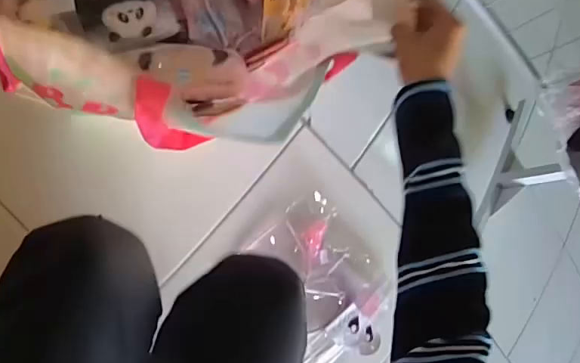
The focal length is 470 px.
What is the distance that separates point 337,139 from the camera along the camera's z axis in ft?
2.47

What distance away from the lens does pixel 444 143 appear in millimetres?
363

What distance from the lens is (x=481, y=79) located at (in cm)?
92.7

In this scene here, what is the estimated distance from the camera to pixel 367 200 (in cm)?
75.8

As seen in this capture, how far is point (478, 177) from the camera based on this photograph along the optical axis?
0.97 meters

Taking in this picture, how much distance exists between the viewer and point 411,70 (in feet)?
1.20

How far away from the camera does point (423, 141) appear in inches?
14.87

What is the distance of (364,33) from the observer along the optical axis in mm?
435

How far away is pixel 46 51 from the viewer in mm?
325
